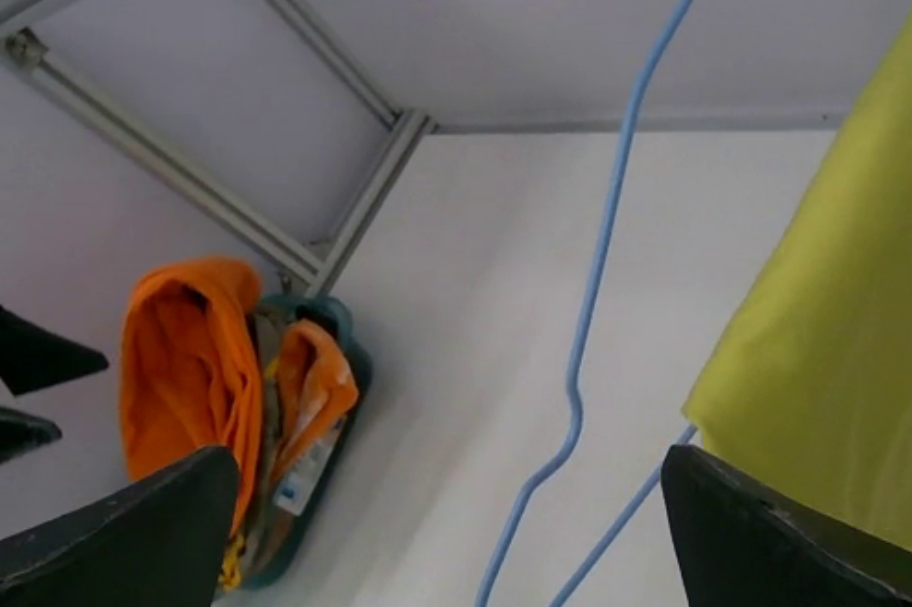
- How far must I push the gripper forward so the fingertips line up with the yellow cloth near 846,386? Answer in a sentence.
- Looking down the gripper's axis, the fingertips are behind the yellow cloth near 846,386 by 96 millimeters.
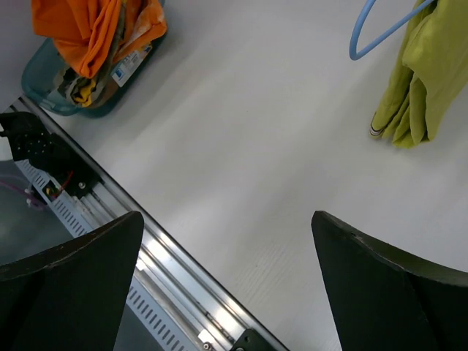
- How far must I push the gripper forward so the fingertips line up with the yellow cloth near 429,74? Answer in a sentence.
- Looking down the gripper's axis, the fingertips are behind the yellow cloth near 429,74 by 146 millimeters.
